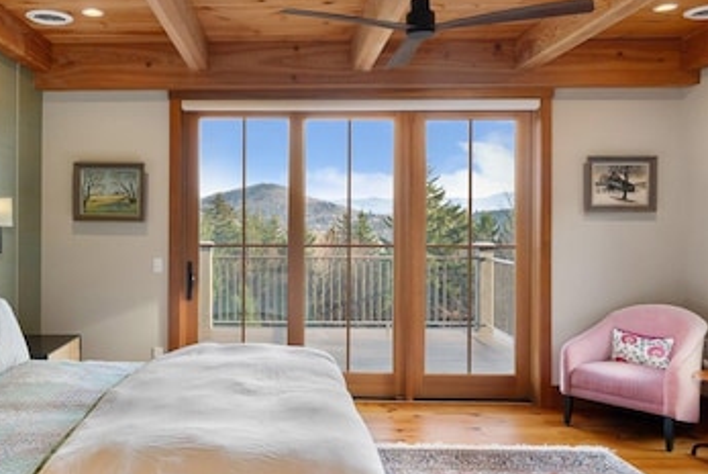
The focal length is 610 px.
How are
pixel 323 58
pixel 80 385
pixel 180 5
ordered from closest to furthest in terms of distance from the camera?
pixel 80 385 → pixel 180 5 → pixel 323 58

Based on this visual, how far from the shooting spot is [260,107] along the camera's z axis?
4402 millimetres

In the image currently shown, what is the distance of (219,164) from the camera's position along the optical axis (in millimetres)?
4520

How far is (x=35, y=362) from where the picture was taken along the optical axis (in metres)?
2.95

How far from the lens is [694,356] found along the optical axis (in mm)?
4136

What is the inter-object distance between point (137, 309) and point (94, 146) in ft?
4.12

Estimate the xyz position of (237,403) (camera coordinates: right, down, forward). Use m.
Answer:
(-0.44, 0.61, 2.22)

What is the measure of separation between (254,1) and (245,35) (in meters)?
0.69

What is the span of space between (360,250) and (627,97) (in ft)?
7.28

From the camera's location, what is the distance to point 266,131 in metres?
4.54

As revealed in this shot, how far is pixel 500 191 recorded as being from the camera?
15.8 feet

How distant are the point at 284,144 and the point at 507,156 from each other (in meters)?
1.67

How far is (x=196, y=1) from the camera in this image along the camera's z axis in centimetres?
345

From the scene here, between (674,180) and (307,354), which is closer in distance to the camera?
(307,354)

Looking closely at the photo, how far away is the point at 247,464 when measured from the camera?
170cm

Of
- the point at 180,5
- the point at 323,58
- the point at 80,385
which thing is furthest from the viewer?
the point at 323,58

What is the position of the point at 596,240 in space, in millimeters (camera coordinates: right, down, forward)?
(1719, 19, 4786)

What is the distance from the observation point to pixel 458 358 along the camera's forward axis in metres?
4.79

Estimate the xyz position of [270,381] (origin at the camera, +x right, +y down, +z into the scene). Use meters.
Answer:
(-0.36, 0.60, 2.56)

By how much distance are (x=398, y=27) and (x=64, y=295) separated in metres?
3.09

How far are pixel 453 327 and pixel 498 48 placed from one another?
80.6 inches

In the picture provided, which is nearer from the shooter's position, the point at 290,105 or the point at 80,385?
the point at 80,385

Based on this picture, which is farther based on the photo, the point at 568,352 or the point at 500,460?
the point at 568,352
